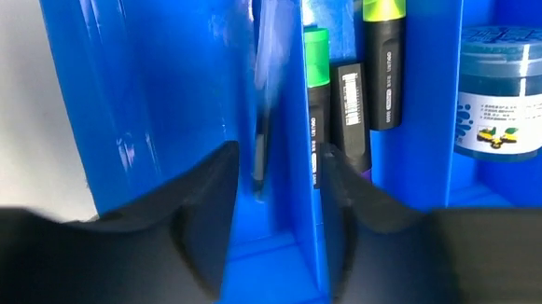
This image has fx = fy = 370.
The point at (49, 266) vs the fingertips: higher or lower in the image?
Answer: lower
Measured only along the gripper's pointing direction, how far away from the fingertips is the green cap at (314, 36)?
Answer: approx. 0.078 m
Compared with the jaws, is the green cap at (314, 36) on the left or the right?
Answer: right
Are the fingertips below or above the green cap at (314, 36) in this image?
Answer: below
